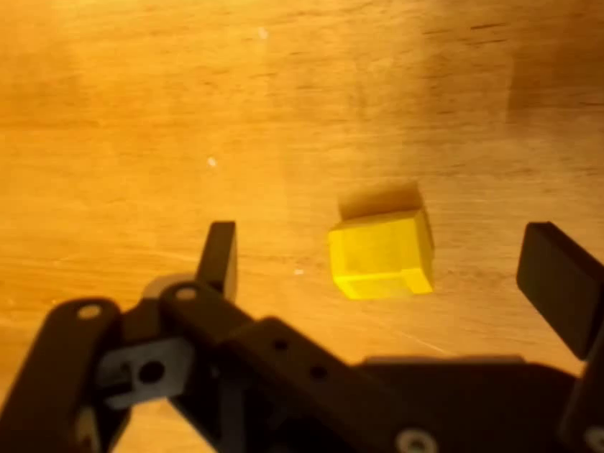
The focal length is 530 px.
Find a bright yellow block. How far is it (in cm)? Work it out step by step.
Position in the image: (381, 245)
Edge pixels: (377, 215), (386, 297)
Span in pixels = sqrt((386 - 377)^2 + (297 - 215)^2) = 82 px
Physical span ≈ 3.7 cm
Depth = focal length * physical span / span in pixels = 530 * 3.7 / 82 = 23.9 cm
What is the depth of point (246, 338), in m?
0.091
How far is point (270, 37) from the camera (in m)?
0.233
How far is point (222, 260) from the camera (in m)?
0.130
